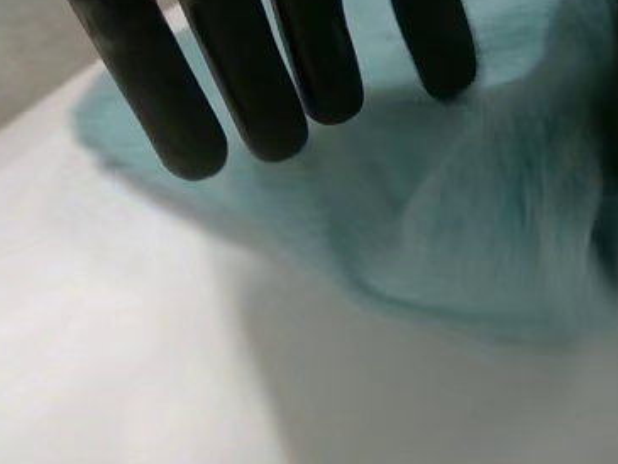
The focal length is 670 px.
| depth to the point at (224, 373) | 173 mm |
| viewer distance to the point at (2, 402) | 234 mm |
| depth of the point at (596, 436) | 106 mm |
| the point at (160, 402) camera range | 181 mm |
